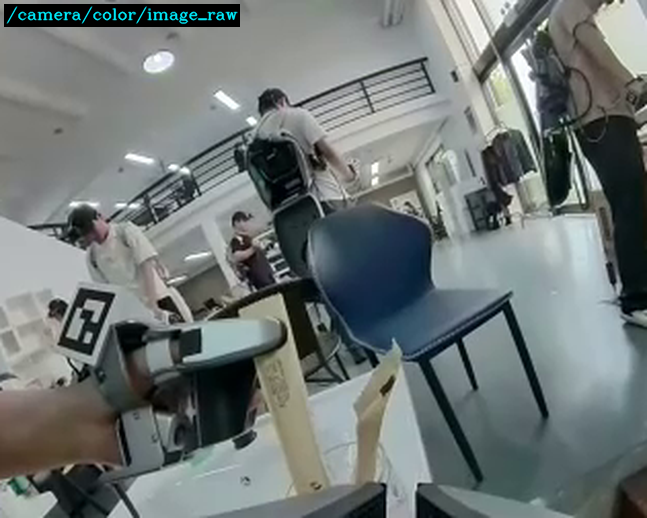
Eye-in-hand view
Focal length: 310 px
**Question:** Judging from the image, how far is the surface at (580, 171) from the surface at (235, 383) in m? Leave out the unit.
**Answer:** 4.11

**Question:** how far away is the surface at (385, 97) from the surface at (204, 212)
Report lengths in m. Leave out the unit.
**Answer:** 4.06

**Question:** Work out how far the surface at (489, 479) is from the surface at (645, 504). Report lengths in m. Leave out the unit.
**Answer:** 0.41

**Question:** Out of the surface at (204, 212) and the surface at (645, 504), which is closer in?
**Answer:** surface at (645, 504)

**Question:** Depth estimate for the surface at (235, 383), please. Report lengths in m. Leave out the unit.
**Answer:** 0.25

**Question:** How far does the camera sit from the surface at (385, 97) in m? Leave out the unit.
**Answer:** 5.82

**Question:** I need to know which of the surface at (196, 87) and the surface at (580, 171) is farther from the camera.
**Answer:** surface at (196, 87)

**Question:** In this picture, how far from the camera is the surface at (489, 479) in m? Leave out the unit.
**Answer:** 0.59

